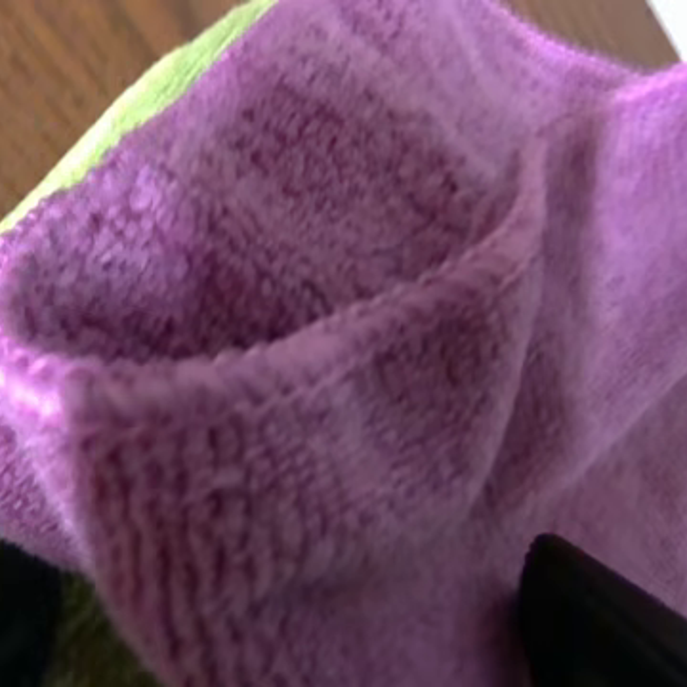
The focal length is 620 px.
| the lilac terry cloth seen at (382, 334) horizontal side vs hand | right |
